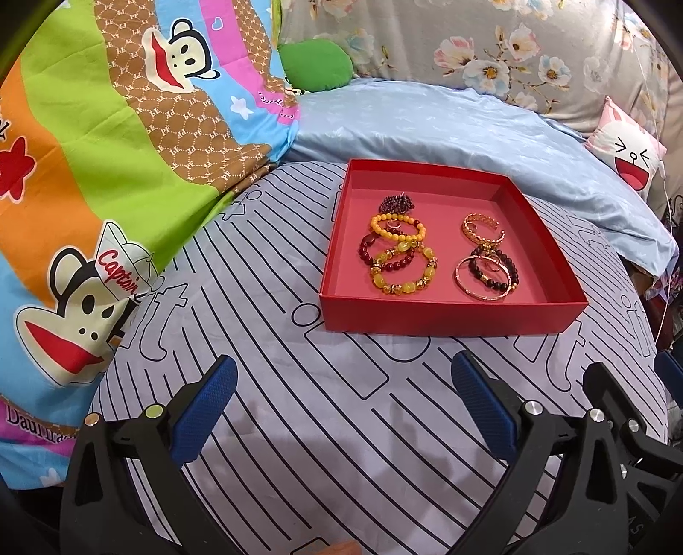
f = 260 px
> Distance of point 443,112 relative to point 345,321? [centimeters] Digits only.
71.5
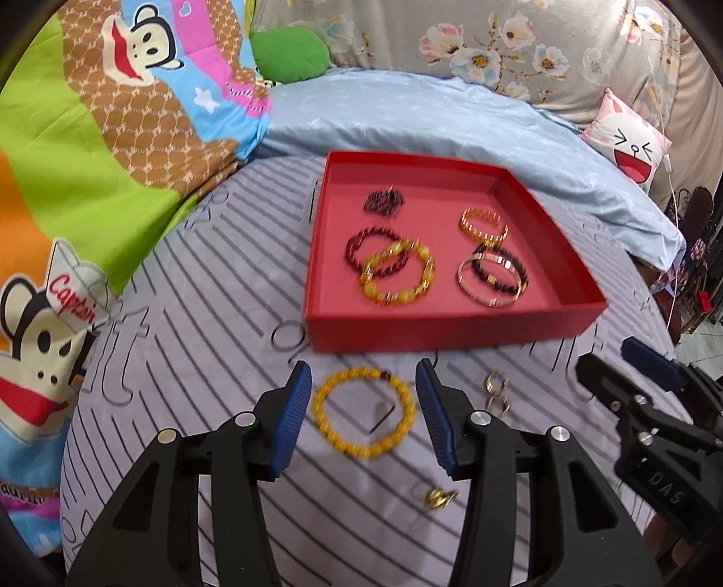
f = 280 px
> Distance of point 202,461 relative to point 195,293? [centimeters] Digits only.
19.3
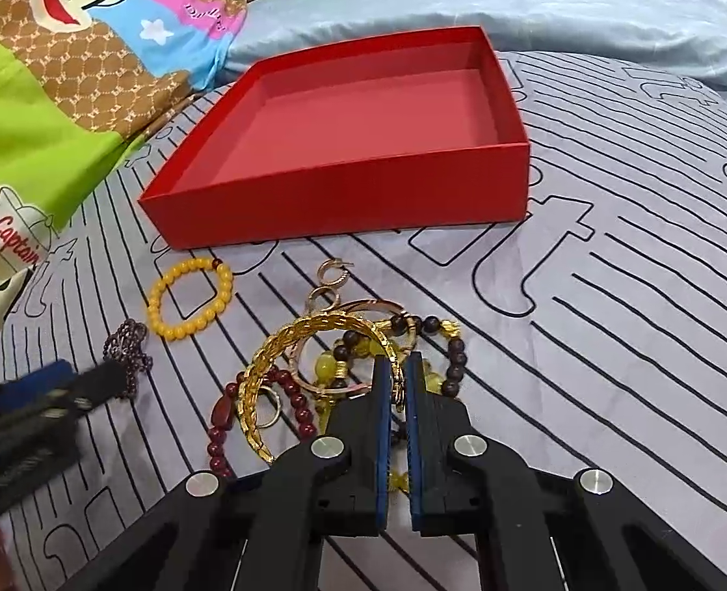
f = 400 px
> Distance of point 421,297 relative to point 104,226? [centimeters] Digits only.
31.5
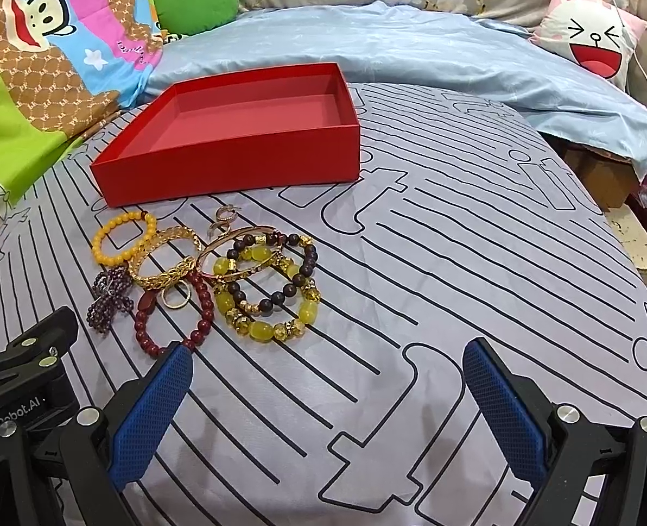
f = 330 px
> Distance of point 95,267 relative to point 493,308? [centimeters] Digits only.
29.0
